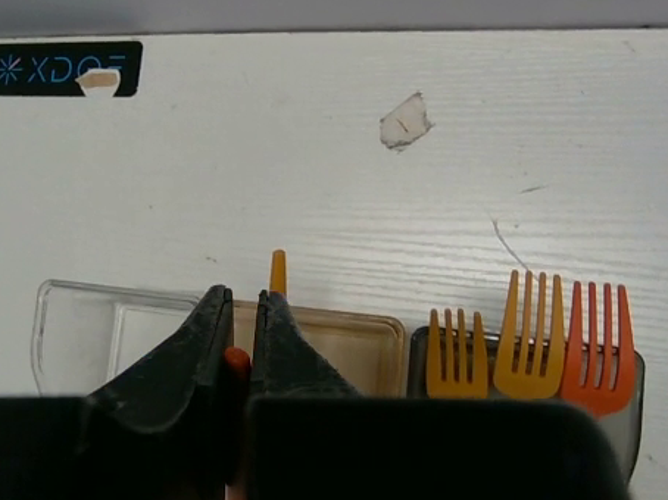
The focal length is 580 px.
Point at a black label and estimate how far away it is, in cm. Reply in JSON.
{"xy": [58, 69], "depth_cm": 35.1}
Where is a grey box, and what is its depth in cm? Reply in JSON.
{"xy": [621, 433], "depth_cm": 20.3}
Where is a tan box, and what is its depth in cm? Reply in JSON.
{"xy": [340, 340], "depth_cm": 22.5}
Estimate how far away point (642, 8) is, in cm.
26.3
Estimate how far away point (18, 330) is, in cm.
33.3
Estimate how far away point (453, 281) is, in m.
0.281
